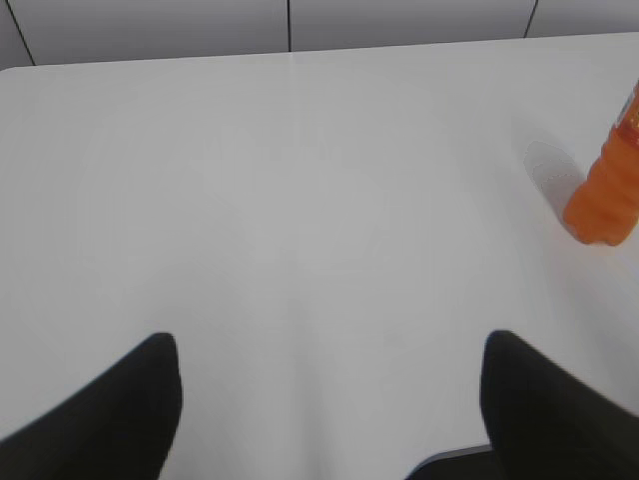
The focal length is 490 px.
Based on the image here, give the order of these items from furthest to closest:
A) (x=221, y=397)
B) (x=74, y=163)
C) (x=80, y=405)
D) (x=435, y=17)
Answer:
(x=435, y=17) > (x=74, y=163) > (x=221, y=397) > (x=80, y=405)

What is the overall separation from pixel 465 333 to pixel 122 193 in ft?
1.178

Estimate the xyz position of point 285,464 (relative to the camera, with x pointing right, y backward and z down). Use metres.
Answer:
(-0.023, -0.329, 0.160)

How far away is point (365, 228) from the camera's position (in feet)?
1.563

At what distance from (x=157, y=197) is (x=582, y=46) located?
642 mm

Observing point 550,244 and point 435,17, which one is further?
point 435,17

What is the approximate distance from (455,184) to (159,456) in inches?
18.15

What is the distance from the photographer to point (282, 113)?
1.998 ft

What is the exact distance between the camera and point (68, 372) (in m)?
0.372

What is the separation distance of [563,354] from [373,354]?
0.485 ft

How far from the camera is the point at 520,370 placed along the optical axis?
10.1cm

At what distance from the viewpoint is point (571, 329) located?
1.319ft

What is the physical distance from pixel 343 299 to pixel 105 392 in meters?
0.334

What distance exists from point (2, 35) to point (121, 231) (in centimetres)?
44.4

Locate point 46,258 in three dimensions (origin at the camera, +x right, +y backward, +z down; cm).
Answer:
(-24.7, -44.8, 3.1)

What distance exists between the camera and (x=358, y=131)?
1.918 ft

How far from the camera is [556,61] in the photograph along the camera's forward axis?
0.701 m

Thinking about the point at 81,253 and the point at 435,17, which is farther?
the point at 435,17

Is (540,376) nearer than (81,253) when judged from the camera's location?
Yes

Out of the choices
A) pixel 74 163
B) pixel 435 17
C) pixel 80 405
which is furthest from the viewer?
pixel 435 17

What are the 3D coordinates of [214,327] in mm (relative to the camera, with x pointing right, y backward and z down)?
(-86, -400, 84)

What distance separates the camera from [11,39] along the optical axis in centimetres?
71.9

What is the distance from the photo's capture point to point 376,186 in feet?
1.703
